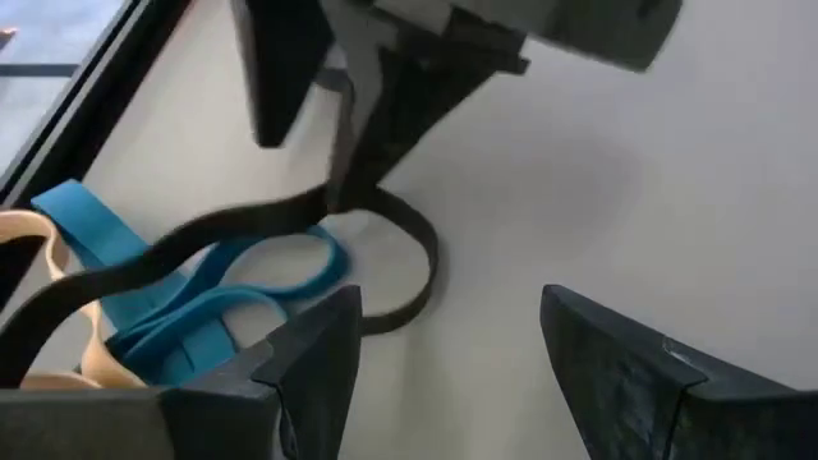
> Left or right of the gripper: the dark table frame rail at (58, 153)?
left
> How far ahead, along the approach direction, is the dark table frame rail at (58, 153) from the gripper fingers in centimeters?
11.2 cm
